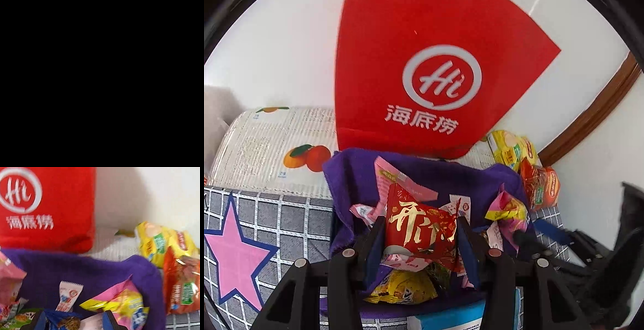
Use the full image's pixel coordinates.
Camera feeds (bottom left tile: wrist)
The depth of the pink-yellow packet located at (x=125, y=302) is 0.16 meters.
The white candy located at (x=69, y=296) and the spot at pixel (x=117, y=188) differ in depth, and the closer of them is the white candy located at (x=69, y=296).
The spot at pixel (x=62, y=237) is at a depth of 0.24 meters.
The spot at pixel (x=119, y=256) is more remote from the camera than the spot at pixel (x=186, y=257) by 0.07 meters.
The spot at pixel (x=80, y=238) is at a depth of 0.25 meters.
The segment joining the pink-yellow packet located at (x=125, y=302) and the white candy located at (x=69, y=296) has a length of 0.10 meters.
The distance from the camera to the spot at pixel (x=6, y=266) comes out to 0.18 meters.
